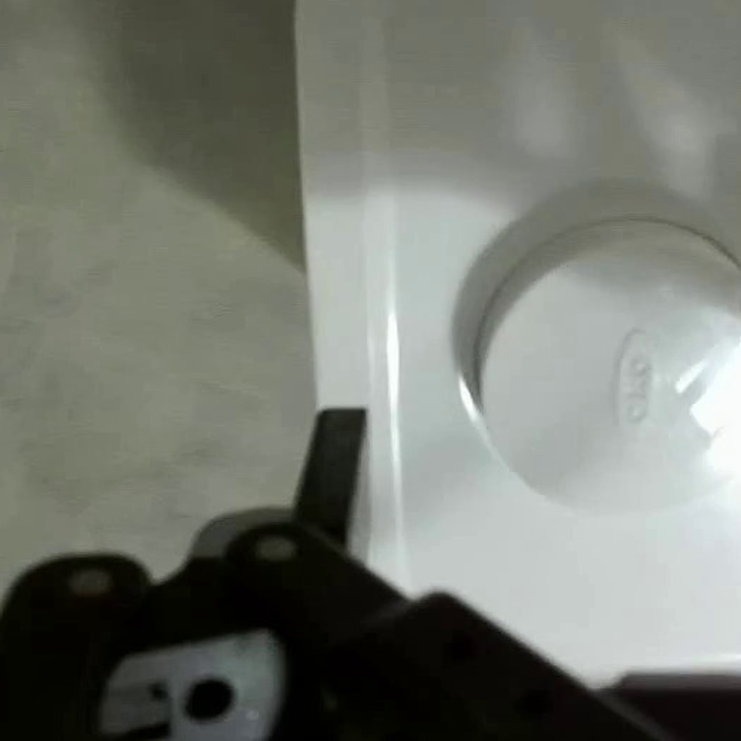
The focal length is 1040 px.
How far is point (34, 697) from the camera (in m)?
0.091
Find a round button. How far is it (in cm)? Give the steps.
Position in the image: (625, 319)
Edge pixels: (562, 502), (679, 227)
Size in the image = sqrt((679 - 562)**2 + (502 - 227)**2) = 299 px
True size ~ 5.3 cm
Depth = focal length * true size / size in the image = 1040 * 5.3 / 299 = 18.4 cm
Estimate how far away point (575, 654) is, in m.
0.198
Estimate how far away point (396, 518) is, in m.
0.187
